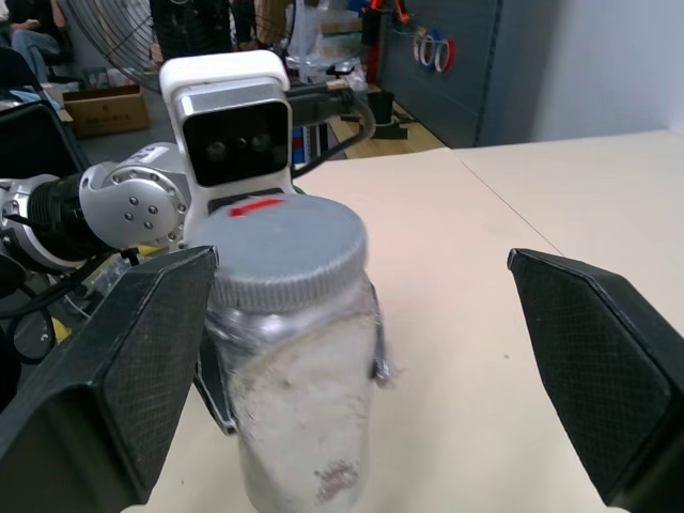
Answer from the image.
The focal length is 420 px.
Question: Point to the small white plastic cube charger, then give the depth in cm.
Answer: I'd need a view that shows the small white plastic cube charger, and this one doesn't.

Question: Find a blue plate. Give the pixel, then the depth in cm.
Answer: I can't answer that: there isn't a blue plate in the photo.

